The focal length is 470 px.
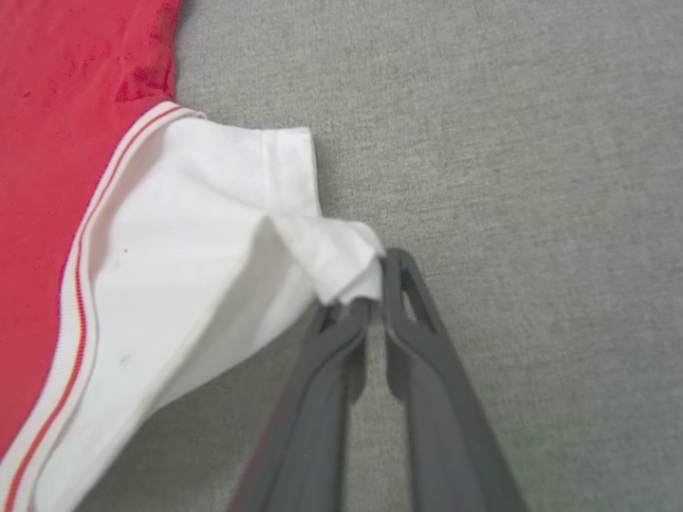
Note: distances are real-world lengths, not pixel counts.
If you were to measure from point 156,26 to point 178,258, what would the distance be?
0.122 meters

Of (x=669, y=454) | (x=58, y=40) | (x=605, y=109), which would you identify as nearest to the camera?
(x=669, y=454)

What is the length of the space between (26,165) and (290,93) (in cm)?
12.3

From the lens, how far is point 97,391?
0.515 ft

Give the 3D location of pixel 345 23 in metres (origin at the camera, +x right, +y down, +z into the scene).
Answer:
(0.002, -0.101, 0.196)

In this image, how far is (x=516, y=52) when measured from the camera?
0.570 feet

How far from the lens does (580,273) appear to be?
0.145 m

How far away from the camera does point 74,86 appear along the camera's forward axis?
0.710 ft

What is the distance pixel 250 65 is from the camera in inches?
7.79

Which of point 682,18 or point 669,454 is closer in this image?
point 669,454

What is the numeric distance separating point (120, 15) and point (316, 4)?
10.0 centimetres

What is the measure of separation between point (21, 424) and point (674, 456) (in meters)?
0.213

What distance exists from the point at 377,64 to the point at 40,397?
0.586 feet

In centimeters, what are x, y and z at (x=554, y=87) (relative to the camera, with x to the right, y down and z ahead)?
(8.0, -6.3, 16.6)

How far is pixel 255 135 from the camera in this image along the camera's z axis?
0.170 meters

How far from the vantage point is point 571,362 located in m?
0.139

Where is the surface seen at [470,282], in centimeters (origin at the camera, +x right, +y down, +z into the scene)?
(4.3, 0.9, 15.2)

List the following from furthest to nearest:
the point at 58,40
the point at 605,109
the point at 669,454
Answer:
the point at 58,40 > the point at 605,109 > the point at 669,454

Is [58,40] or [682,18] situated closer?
[682,18]

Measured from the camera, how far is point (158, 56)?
0.670 feet

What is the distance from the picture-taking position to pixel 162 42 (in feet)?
0.683

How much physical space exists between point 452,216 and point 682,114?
0.090 meters

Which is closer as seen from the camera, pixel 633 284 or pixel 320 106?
pixel 633 284
